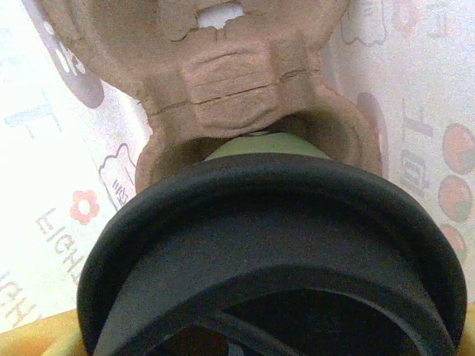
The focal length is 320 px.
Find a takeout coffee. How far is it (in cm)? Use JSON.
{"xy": [273, 232], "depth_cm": 5.7}
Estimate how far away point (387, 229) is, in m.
0.068
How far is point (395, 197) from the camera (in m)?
0.063
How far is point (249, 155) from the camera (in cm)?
6.5
